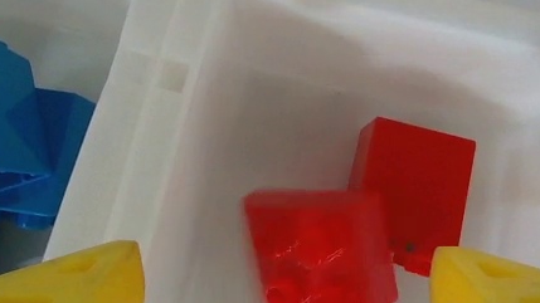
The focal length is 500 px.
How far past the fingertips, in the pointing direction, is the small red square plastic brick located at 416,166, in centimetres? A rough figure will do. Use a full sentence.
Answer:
Along the gripper's pointing direction, the small red square plastic brick located at 416,166 lies ahead of the fingertips by 6 centimetres.
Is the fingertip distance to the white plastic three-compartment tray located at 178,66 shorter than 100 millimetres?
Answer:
yep
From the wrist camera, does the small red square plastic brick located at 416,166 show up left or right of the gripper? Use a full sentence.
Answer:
For alignment with the small red square plastic brick located at 416,166, the direction of travel is right.
